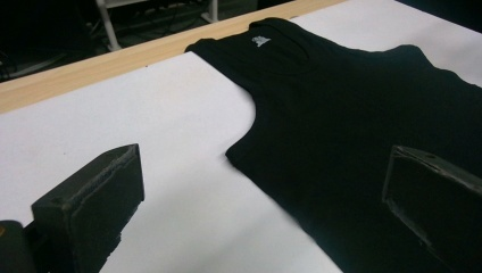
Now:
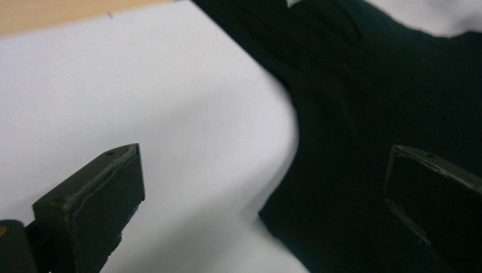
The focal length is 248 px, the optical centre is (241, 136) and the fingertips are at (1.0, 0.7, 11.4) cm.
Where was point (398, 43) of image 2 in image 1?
[338, 60]
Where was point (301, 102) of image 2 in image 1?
[259, 100]
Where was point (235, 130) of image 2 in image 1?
[216, 118]
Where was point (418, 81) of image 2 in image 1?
[351, 82]
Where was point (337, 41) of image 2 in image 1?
[290, 64]
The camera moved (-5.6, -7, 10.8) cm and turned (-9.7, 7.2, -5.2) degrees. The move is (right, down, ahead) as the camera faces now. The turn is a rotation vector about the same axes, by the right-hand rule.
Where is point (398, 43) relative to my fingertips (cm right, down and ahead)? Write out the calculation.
In image 1: (338, 60)
Lens distortion: small
Corrected for the turn = (338, 60) rotated by (9.7, -7.2, 5.2) degrees = (317, 24)
Parallax in x = 317 - 398 = -81 px
Pixels from centre = 317 - 241 = 76 px
Depth = (focal length * move right - pixels from centre * move ahead) / parallax = (248 * (-5.6) - 76 * 10.8) / (-81) = (-1388.8 - 820.8) / (-81) = -2209.6 / (-81) = 27.3 cm
Right of the camera ~ 17.6 cm
Down from the camera ~ -10.4 cm
Offset = (right, down, depth) - fingertips = (17.6, -10.4, 27.3) - (1.0, 0.7, 11.4) = (16.6, -11.1, 15.9) cm
Would the fingertips close on that exact spot? no
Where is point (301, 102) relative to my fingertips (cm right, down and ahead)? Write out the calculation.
In image 1: (259, 100)
Lens distortion: small
Corrected for the turn = (259, 100) rotated by (9.7, -7.2, 5.2) degrees = (233, 56)
Parallax in x = 233 - 301 = -68 px
Pixels from centre = 233 - 241 = -8 px
Depth = (focal length * move right - pixels from centre * move ahead) / parallax = (248 * (-5.6) - (-8) * 10.8) / (-68) = (-1388.8 - (-86.4)) / (-68) = -1302.4 / (-68) = 19.2 cm
Right of the camera = (x - centre x) * depth / focal length = (301 - 241) * 19.2 / 248 = 4.6 cm
Down from the camera = (y - centre y) * depth / focal length = (102 - 136) * 19.2 / 248 = -2.6 cm
Offset = (right, down, depth) - fingertips = (4.6, -2.6, 19.2) - (1.0, 0.7, 11.4) = (3.6, -3.3, 7.8) cm
Would the fingertips close on that exact spot? no
